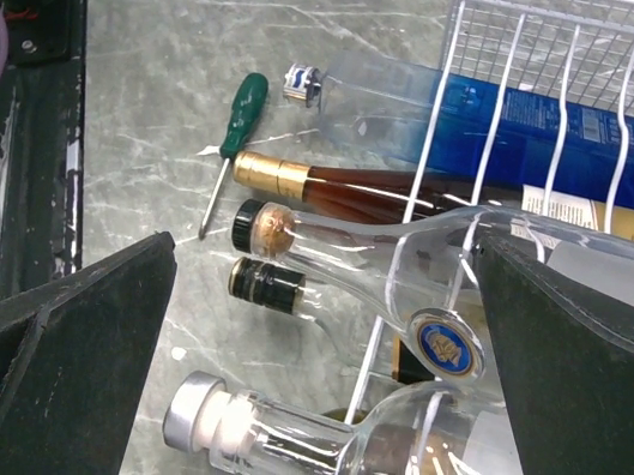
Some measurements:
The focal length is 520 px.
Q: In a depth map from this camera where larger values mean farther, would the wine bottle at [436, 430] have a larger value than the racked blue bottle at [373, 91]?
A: No
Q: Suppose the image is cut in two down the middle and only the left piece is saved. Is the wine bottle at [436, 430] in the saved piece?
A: No
